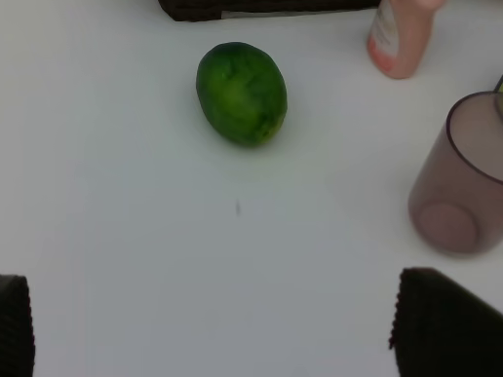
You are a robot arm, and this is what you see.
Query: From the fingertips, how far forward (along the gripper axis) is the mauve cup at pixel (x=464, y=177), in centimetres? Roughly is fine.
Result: Close to 20 cm.
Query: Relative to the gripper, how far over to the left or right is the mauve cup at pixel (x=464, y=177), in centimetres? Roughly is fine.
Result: Something like 15 cm right.
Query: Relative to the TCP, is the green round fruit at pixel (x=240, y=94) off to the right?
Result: Yes
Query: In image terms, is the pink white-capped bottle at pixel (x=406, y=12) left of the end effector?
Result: No
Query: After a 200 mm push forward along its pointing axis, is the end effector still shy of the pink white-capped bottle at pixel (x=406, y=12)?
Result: Yes
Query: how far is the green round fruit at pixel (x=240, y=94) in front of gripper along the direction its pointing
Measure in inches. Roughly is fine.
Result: Approx. 12 in.
